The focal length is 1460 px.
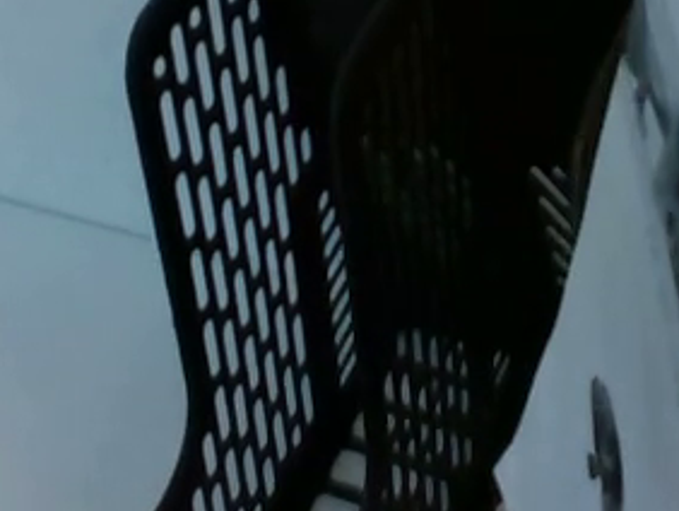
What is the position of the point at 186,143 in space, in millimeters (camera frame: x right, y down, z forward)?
(-61, -45, 582)

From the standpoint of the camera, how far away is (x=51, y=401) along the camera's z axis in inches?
28.55

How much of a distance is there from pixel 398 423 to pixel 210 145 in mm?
139

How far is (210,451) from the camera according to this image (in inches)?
24.37

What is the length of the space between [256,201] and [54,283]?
7.38 inches

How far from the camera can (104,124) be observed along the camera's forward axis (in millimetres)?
741

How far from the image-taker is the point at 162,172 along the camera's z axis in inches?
22.32

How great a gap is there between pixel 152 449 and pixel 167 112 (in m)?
0.185

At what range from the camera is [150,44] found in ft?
1.790

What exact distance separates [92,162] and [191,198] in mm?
197

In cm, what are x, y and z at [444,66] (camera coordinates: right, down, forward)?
(4.1, -7.4, 56.6)

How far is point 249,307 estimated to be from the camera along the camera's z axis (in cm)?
63.7

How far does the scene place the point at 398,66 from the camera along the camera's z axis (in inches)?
21.46

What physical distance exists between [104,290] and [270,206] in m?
0.158

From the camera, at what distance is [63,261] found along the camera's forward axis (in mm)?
779

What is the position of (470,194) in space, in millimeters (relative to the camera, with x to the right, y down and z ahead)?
(55, -26, 612)

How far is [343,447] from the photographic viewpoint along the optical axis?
2.215 feet

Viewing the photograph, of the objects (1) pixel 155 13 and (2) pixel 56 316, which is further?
(2) pixel 56 316

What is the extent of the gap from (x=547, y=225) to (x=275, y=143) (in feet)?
0.403
